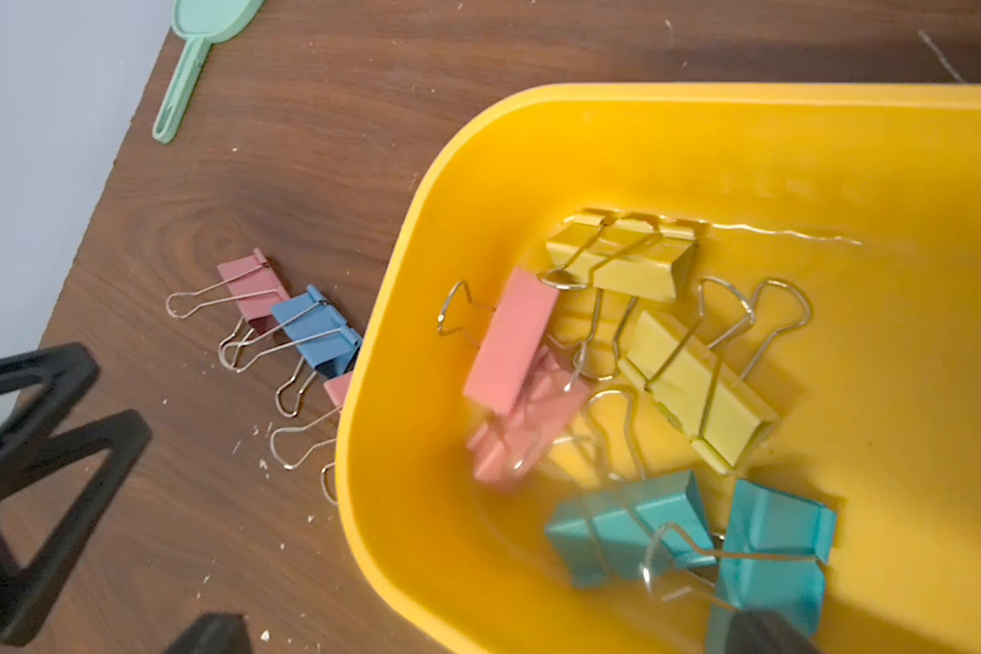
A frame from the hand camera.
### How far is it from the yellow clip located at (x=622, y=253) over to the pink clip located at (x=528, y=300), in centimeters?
Around 3.9 centimeters.

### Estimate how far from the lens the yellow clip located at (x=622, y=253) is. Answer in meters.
0.238 meters.

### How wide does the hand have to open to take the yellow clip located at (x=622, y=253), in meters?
My estimate is 0.031 meters.

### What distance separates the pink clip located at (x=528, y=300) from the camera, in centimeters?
About 24.9 centimeters from the camera.

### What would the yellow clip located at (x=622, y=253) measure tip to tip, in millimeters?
Around 54 millimeters long.

